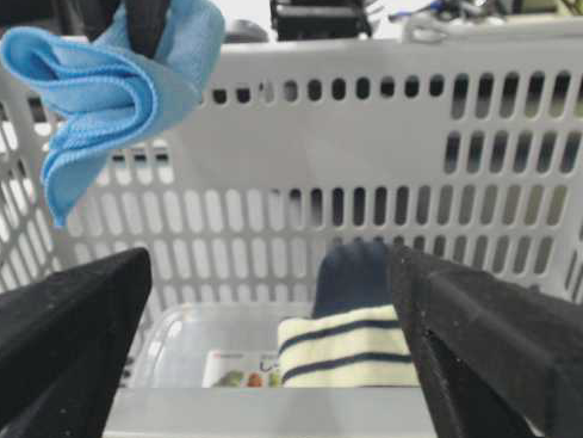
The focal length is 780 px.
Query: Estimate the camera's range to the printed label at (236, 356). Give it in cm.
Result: About 50.0 centimetres from the camera.
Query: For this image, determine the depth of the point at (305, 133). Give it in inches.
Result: The depth is 19.4 inches.
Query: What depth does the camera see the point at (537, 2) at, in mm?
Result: Close to 1130 millimetres.
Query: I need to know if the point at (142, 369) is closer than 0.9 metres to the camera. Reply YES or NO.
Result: YES
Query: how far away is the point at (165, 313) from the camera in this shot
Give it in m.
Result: The depth is 0.537 metres.
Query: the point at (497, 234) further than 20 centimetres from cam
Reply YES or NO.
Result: YES
